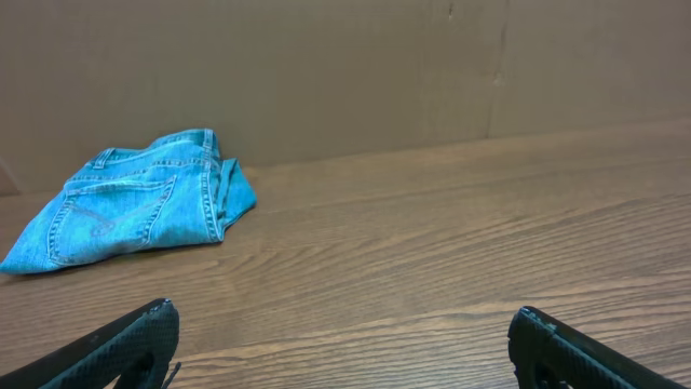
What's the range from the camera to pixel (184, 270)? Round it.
38 cm.
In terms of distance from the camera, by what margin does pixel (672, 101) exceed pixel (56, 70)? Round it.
20 cm.
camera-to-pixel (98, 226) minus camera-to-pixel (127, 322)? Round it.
32 cm.
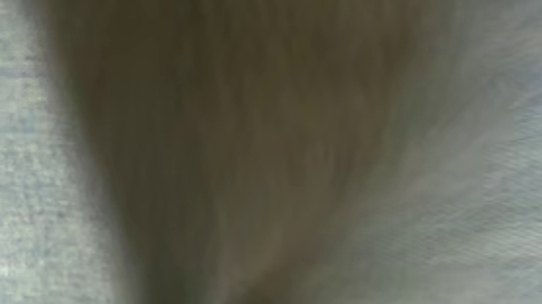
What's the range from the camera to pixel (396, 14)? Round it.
14 cm.
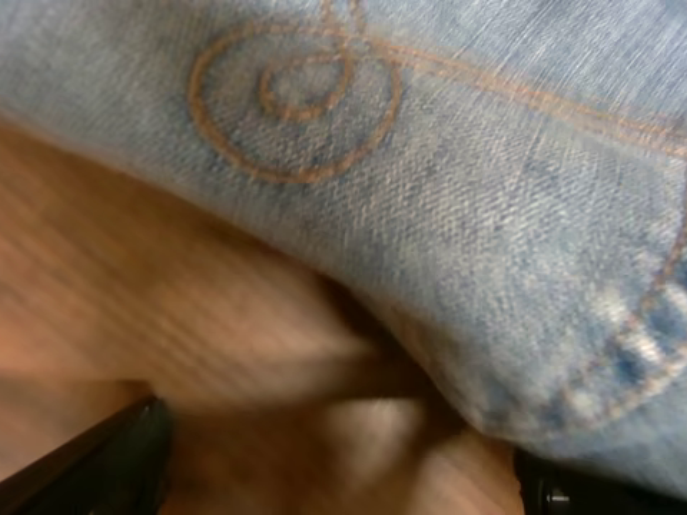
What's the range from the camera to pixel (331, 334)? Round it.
11 cm.
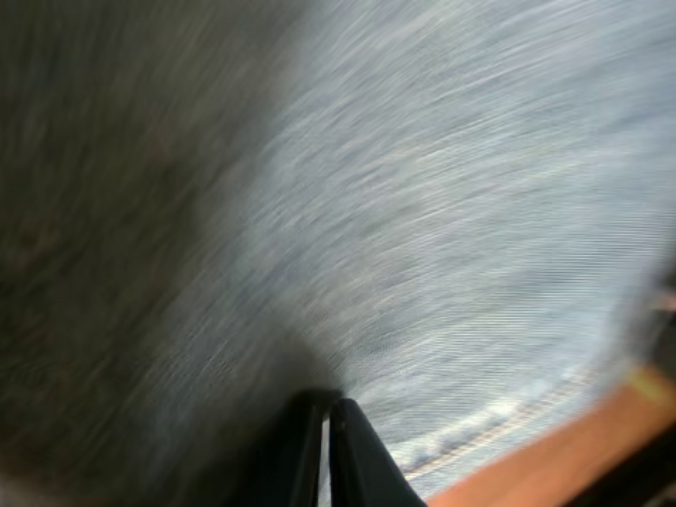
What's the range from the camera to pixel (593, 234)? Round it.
13 cm.
